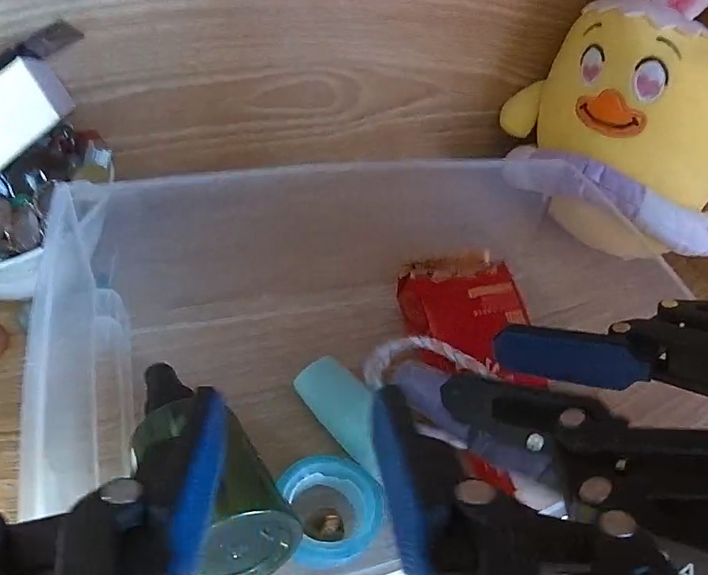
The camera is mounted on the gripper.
the surface at [16, 412] z distance from camera: 17.0 cm.
the teal tube at pixel [340, 408] z distance from camera: 18.7 cm.
the yellow chick plush at pixel [639, 147] z distance from camera: 24.4 cm.
the blue tape roll at pixel [331, 506] z distance from camera: 16.0 cm.
the red box at pixel [466, 306] z distance from camera: 22.2 cm.
the surface at [83, 443] z distance from camera: 13.4 cm.
the surface at [201, 96] distance to camera: 25.7 cm.
